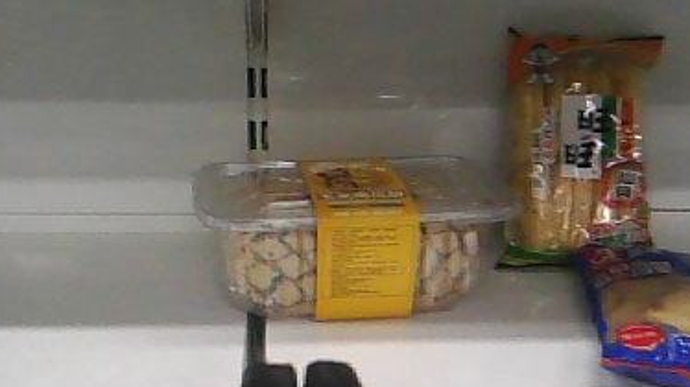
- I'm about to grab the yellow label near x=366, y=211. How wide is it?
- 7.1 cm
- What's the distance to the yellow label near x=366, y=211 from the camera position?
- 63.4 cm
